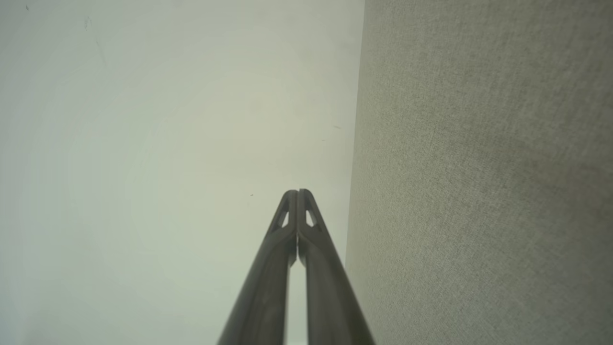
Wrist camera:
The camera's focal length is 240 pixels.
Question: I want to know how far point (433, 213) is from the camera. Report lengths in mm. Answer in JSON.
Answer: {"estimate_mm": 201}

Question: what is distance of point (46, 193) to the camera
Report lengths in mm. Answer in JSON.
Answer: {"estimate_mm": 456}

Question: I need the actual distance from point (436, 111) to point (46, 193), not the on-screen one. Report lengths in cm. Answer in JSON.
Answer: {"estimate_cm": 70.3}

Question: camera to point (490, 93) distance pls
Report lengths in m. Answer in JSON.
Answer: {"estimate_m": 0.140}

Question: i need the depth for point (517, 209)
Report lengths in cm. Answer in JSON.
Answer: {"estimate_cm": 12.8}

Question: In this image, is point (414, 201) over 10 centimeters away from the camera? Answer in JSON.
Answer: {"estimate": true}

